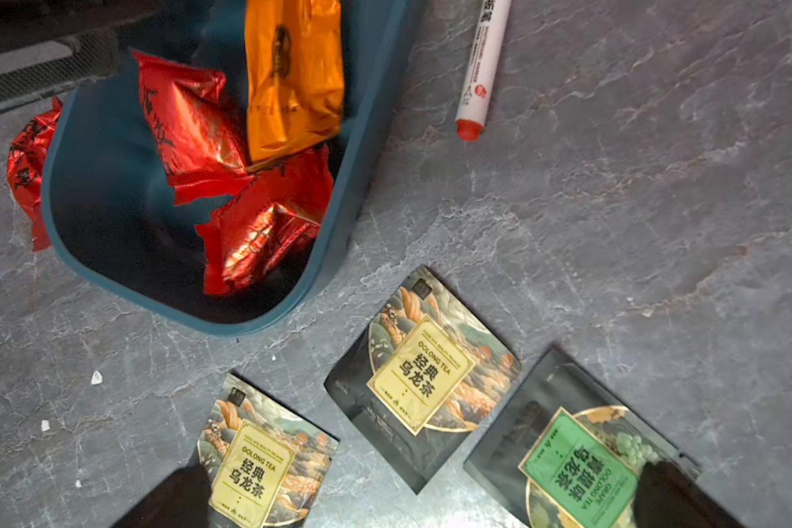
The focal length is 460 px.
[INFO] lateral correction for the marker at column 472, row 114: right
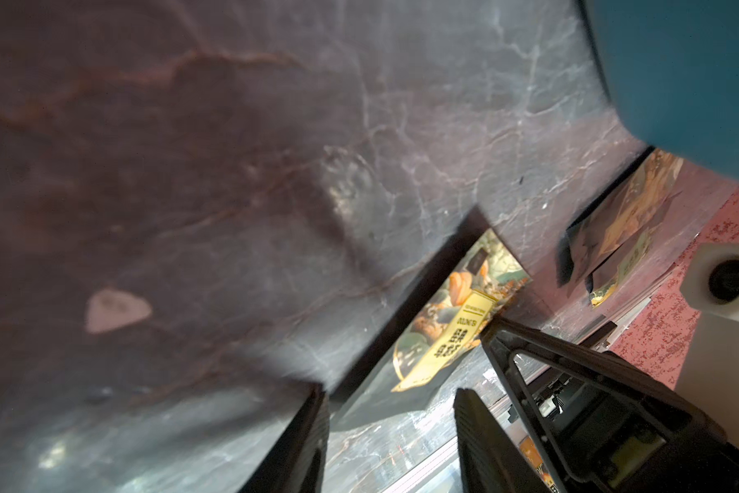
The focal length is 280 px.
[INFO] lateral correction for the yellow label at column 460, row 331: right
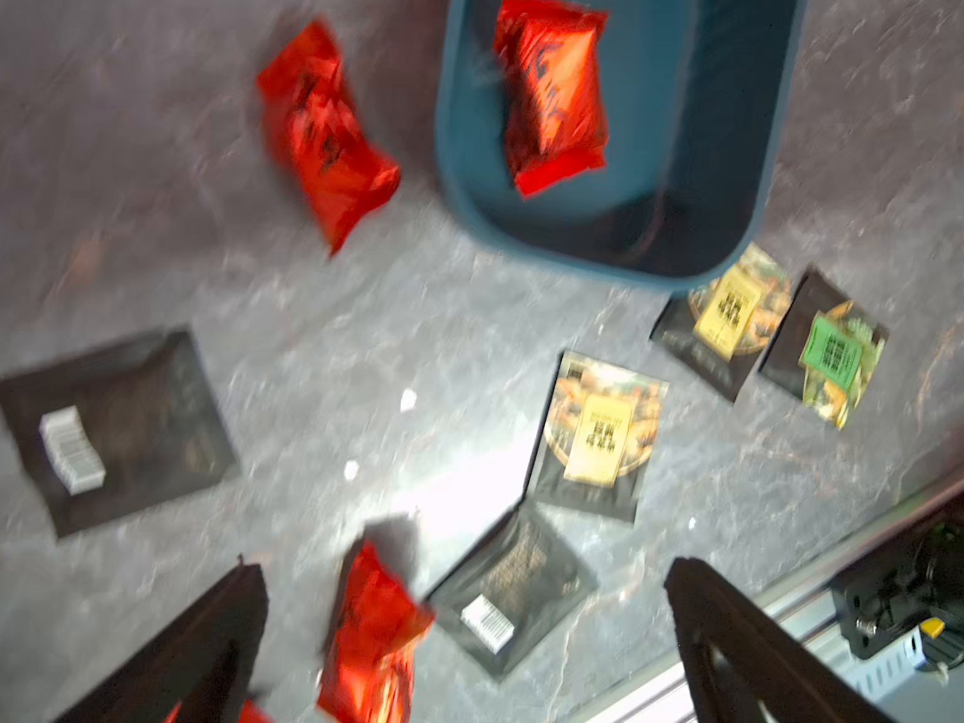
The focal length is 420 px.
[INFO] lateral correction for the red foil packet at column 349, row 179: left
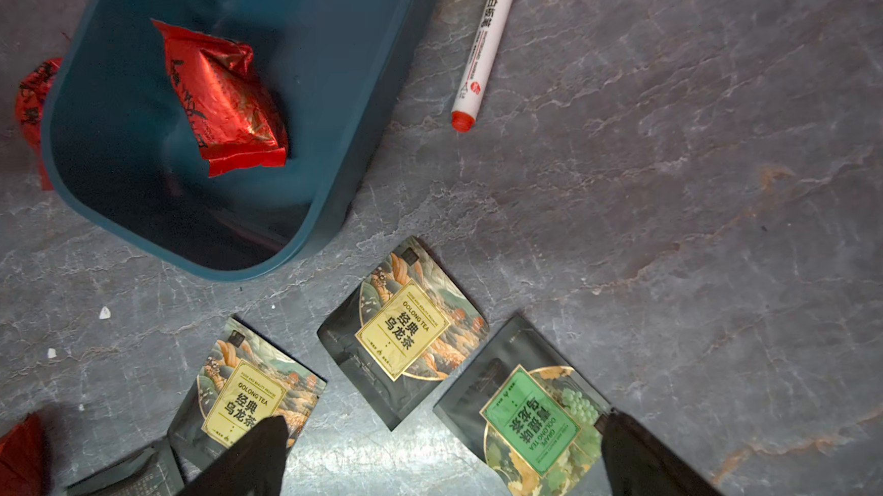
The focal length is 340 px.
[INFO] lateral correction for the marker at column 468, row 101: right
